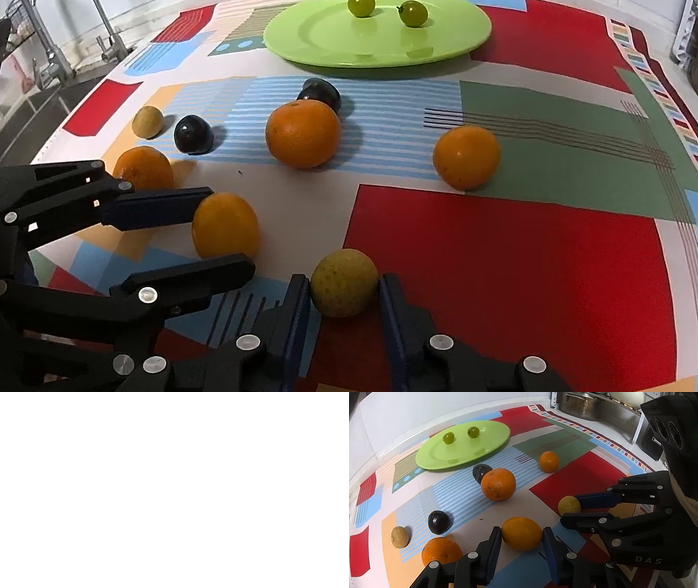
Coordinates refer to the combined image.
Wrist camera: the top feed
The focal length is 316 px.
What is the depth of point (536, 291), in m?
0.115
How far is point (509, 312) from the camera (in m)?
0.112
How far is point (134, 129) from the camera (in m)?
0.210
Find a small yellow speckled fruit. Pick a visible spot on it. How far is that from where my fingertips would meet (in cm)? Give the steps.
Where the fingertips would meet: at (345, 284), depth ≈ 12.9 cm
Small yellow speckled fruit: at (344, 282), depth ≈ 10.9 cm
Forward = object depth - fingertip depth = 10.9 - 12.9 = -2.0 cm
Right of the fingertips ≈ -0.1 cm
Down from the fingertips ≈ -0.7 cm
Straight-line distance = √(forward² + right² + down²) = √((-2.0)² + (-0.1)² + (-0.7)²) = 2.1 cm
